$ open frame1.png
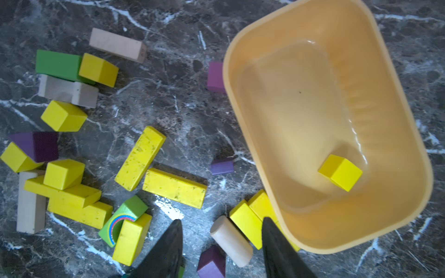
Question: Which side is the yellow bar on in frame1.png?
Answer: left

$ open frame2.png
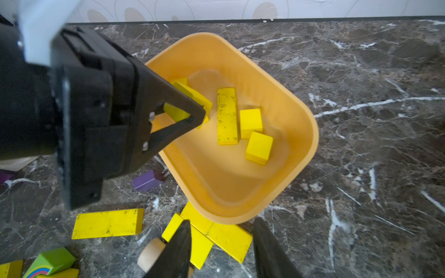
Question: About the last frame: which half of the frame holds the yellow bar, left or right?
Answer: left

